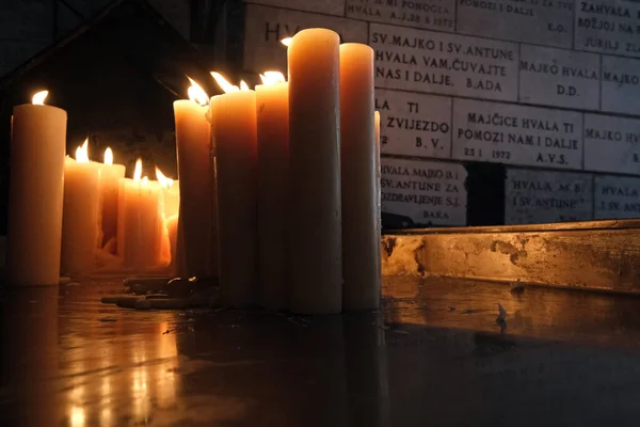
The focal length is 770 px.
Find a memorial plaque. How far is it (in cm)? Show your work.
Location: (444, 63)
Endpoints: (369, 43), (516, 75)
Span in pixels = √((516 - 369)² + (75 - 43)²) = 150 px
Physical span ≈ 31.5 cm
Depth = focal length × physical span / span in pixels = 770 × 31.5 / 150 = 161.7 cm
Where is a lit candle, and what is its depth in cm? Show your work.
Location: (314, 174)
Endpoints: (314, 29), (316, 313)
Span in pixels = √((316 - 314)² + (313 - 29)²) = 284 px
Physical span ≈ 23.1 cm
Depth = focal length × physical span / span in pixels = 770 × 23.1 / 284 = 62.6 cm
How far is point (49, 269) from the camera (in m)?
0.853
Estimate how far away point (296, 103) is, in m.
0.633
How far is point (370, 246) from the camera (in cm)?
65.4
